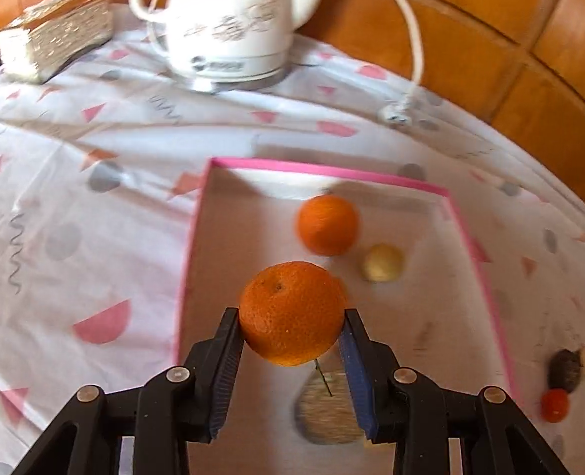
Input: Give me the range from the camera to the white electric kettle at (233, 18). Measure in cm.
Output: About 23.7 centimeters.
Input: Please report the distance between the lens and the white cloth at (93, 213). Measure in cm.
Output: It's roughly 18.5 centimeters from the lens.
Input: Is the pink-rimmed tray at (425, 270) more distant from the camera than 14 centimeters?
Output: yes
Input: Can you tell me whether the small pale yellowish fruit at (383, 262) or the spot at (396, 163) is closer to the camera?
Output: Should be the small pale yellowish fruit at (383, 262).
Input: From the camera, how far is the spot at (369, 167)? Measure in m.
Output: 0.250 meters, roughly.
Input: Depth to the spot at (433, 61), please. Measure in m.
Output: Roughly 0.337 meters.
